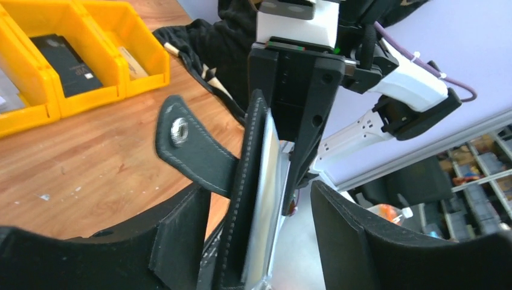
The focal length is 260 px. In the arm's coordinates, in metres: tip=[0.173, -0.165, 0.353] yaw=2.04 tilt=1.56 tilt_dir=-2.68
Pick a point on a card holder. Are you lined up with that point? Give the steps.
Card holder: pixel (245, 181)
Where the gripper would land if lowered straight down: (89, 279)
Offset right in the image ≈ -0.027 m (measured in the arm's xy plane; from this camera angle, the point appears right of the landing spot)
Offset up in the image ≈ -0.023 m (measured in the arm's xy plane; from this camera angle, the point appears above the landing spot)
Image right, in the arm's axes = (cos(yaw), sin(yaw)) = (cos(2.04), sin(2.04)) = (-0.452, 0.892)
Image up, in the arm's axes = (-sin(yaw), cos(yaw)) = (-0.892, -0.452)
Move = offset right · image right + offset up · image up = -0.027 · (-0.452, 0.892) + (-0.023) · (-0.892, -0.452) = (0.033, -0.014) m
Target = tip + move = (0.173, -0.165) + (0.033, -0.014) = (0.206, -0.179) m
Length of the move = √(0.033² + (-0.014)²) = 0.036 m
Lined up (within 0.02 m)? 0.036 ≥ 0.02, so no
